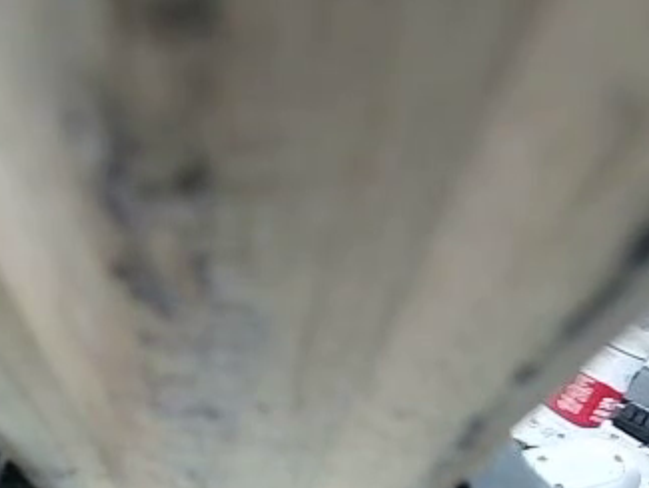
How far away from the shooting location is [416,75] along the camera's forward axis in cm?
3.4

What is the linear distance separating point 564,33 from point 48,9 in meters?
0.03

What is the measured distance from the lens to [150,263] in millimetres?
38

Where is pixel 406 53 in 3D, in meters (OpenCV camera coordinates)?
(0.004, -0.009, 0.033)

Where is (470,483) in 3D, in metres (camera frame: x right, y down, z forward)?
(0.015, 0.025, 0.062)

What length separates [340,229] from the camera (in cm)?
3.8

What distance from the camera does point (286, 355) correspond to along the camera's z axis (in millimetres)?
44

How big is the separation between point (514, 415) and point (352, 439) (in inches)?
0.54

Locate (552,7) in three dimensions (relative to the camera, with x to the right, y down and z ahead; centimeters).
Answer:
(1.1, -1.1, 3.3)

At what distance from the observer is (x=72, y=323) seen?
0.140 ft

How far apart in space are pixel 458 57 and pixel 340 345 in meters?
0.02

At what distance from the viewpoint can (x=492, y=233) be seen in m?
0.04

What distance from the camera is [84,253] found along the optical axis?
0.04m

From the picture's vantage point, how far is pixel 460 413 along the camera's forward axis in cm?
5.0

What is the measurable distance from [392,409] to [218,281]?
0.02 m

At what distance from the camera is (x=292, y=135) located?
0.112 ft
